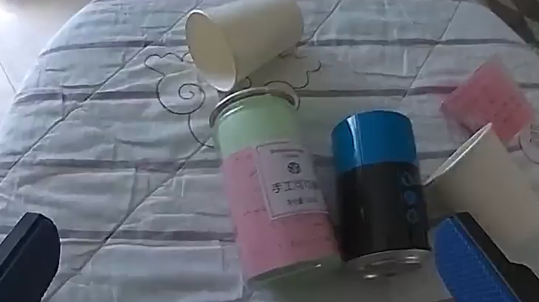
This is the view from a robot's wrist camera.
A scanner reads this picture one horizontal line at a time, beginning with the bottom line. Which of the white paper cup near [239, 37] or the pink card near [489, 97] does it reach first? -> the pink card
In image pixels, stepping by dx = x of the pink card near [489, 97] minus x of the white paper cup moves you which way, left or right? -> right
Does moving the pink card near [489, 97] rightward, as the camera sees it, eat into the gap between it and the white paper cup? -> no
